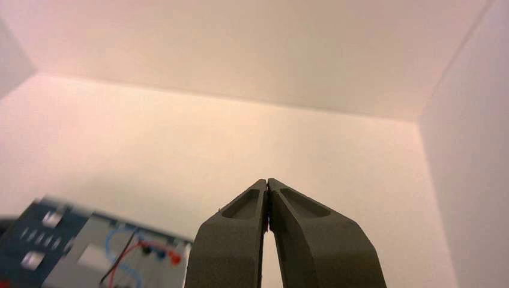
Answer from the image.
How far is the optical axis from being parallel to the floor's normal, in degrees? 40°.
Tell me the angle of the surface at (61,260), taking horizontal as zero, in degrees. 1°.
